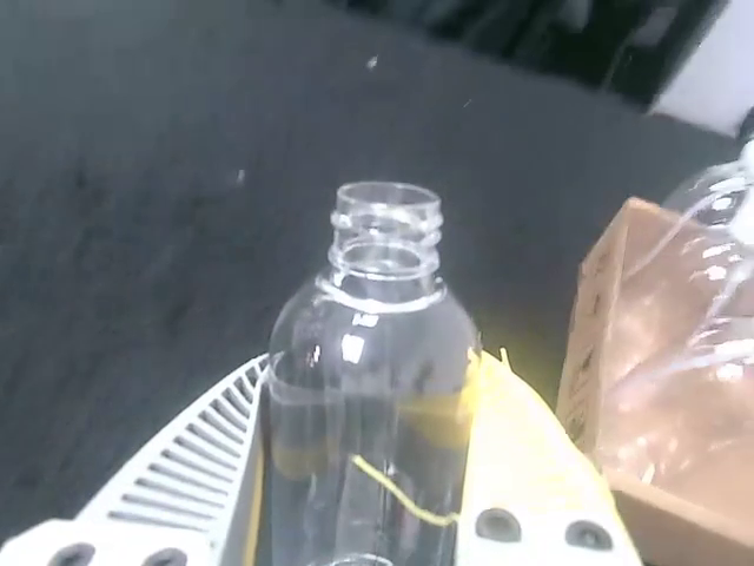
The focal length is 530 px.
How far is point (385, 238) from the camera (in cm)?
9.5
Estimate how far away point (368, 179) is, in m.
0.333
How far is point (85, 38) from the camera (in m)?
0.389
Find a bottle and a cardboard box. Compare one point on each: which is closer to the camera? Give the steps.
Bottle: at (372, 342), depth: about 9.5 cm
Cardboard box: at (674, 531), depth: about 17.5 cm
Compare the depths: 9.5 < 17.5
Closer: bottle
